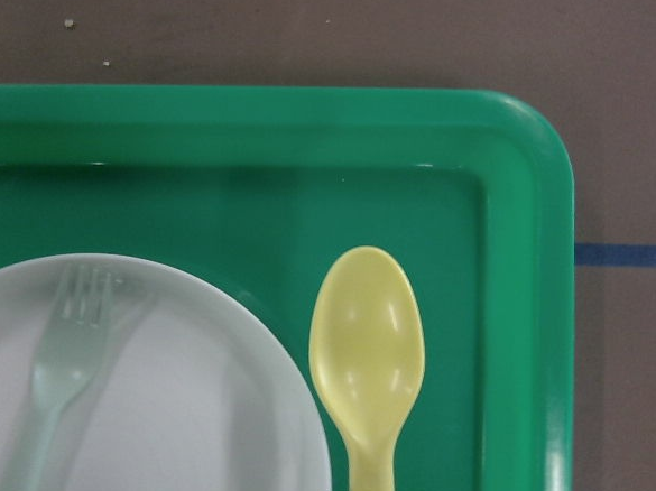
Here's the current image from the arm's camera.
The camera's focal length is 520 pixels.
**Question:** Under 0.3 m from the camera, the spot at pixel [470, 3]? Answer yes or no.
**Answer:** Yes

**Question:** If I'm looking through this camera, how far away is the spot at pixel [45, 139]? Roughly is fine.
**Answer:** The z-distance from the camera to the spot at pixel [45, 139] is 0.20 m.

